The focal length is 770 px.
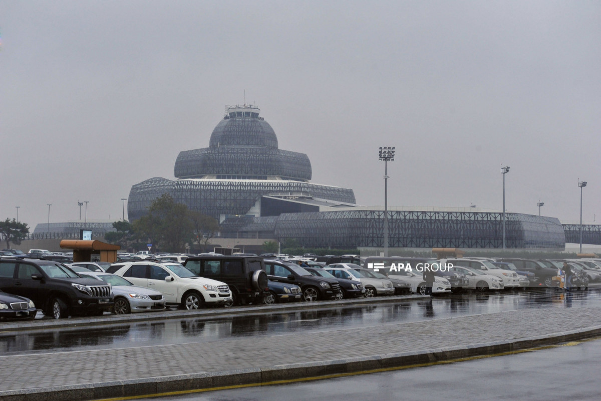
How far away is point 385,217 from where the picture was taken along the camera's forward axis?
65500 millimetres

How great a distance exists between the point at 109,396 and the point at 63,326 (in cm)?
1084

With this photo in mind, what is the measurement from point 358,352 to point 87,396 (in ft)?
18.1

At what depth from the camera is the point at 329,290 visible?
3247cm

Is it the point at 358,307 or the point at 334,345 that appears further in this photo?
the point at 358,307

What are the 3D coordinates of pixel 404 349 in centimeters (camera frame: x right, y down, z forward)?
(197, 283, 1456)

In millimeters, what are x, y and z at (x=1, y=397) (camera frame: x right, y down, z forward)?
(-3805, 2506, 9766)

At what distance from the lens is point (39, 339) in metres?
17.4

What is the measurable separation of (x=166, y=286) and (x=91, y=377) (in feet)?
52.4

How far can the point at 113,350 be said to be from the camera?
47.7 ft

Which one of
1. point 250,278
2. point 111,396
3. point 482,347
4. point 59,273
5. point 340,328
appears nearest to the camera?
point 111,396

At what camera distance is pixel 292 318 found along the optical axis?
78.4 ft

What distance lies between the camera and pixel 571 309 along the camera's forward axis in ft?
86.4

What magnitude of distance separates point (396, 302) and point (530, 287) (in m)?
18.6

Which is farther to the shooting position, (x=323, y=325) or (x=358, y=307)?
(x=358, y=307)

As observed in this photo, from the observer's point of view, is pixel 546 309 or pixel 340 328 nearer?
pixel 340 328

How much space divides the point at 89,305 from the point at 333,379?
1273cm

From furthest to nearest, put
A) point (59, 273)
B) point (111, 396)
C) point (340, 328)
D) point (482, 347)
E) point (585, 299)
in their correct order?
point (585, 299)
point (59, 273)
point (340, 328)
point (482, 347)
point (111, 396)

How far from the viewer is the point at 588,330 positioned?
60.7 ft

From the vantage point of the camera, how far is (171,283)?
88.7 feet

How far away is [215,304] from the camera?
27188 millimetres

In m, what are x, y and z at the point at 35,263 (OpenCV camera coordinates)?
(-8.13, 1.93, 23.53)

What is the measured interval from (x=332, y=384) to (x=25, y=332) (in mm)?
10495
